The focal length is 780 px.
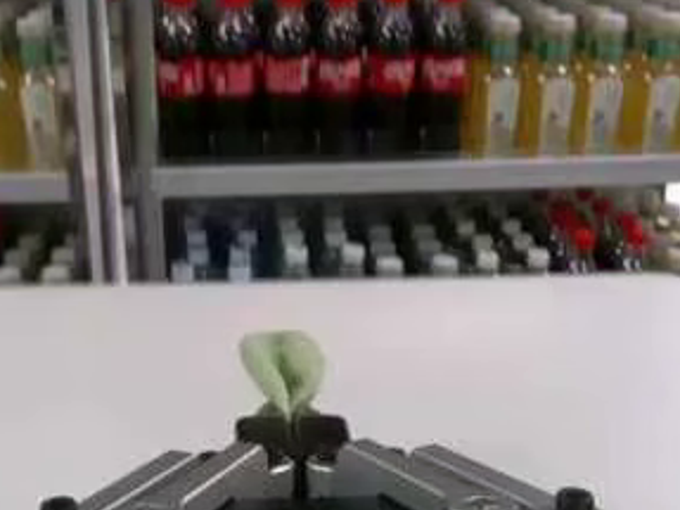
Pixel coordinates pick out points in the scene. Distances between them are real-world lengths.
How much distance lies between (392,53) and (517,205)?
1.417 feet

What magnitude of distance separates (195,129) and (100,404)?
70.8 centimetres

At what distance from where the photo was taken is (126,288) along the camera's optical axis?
1.732ft

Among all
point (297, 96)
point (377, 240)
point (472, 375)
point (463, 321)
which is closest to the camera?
point (472, 375)

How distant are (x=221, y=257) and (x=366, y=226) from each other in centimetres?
24.9

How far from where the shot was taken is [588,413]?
416 millimetres

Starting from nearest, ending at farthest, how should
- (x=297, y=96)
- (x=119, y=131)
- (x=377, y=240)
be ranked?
(x=119, y=131), (x=297, y=96), (x=377, y=240)

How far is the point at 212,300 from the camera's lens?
515 millimetres

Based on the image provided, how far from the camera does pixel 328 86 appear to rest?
104.8cm

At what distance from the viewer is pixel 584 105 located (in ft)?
3.596

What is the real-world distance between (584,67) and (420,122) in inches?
9.07

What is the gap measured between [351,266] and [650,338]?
25.80 inches

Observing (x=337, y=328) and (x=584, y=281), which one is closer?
(x=337, y=328)

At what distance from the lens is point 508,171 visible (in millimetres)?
1089

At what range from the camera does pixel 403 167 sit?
42.02 inches

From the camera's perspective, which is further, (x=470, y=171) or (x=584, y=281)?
(x=470, y=171)

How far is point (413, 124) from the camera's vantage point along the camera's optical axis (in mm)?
1095

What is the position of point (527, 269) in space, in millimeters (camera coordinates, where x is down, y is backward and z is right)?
(21, -1164, 270)

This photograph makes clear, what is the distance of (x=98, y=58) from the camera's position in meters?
0.877

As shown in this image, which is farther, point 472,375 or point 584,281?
point 584,281

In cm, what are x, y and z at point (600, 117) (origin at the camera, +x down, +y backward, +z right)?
(-19.0, -110.3, 35.6)

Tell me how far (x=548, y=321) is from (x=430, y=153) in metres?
0.626

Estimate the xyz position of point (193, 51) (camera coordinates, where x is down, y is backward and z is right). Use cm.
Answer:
(-26.9, -101.1, -19.6)
